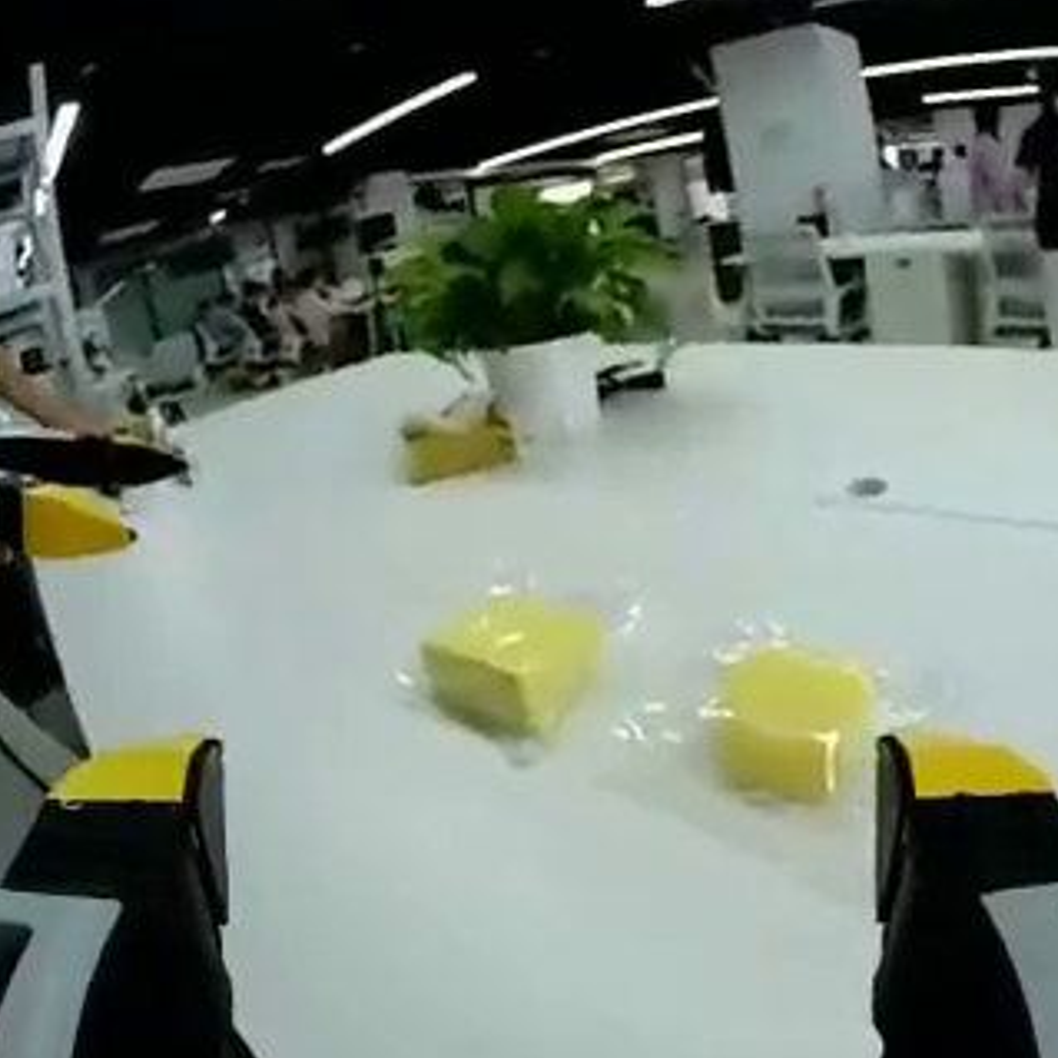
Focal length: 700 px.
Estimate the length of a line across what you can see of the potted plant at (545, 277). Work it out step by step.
Physical size ≈ 25.8 cm
Edges: (480, 357), (609, 201)
Size in pixels = sqrt((609 - 480)^2 + (357 - 201)^2) = 202 px
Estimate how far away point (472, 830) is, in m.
0.297
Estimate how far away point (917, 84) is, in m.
4.936
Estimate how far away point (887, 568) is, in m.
0.448
